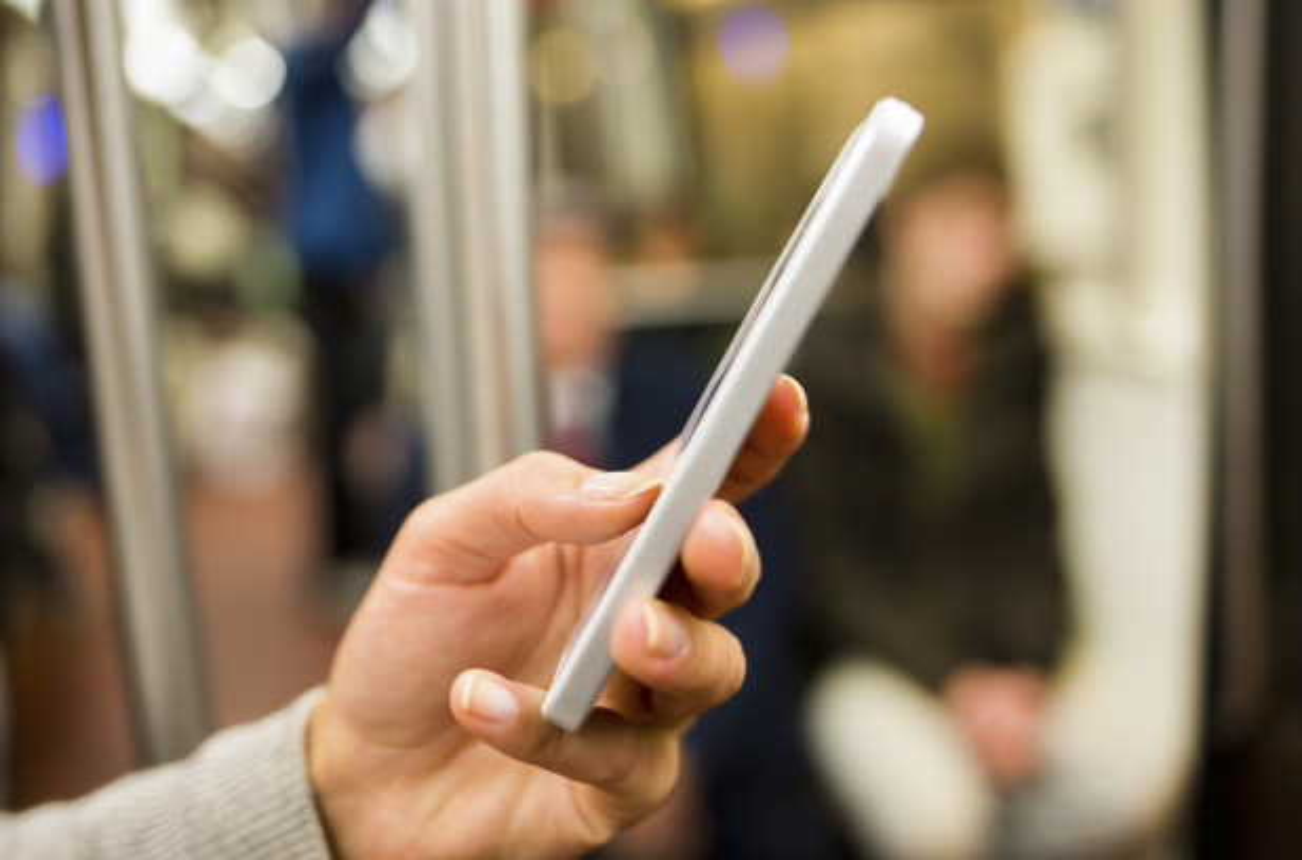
Checking: how far is the white smartphone from my camera right now? Round it. -> Its depth is about 0.26 metres.
Tell me the actual length of the white smartphone. Round it. -> 0.13 metres end to end.
